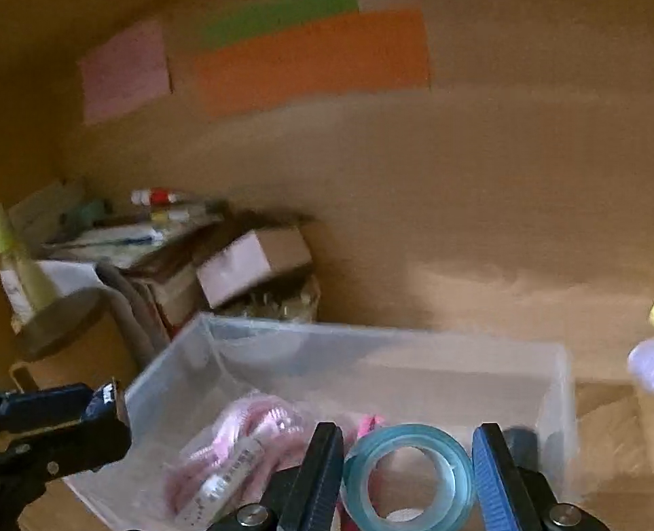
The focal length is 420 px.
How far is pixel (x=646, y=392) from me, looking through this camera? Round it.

24 centimeters.

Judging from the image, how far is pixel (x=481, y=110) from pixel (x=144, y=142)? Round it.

33 centimeters.

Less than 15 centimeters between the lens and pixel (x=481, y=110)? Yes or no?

No.

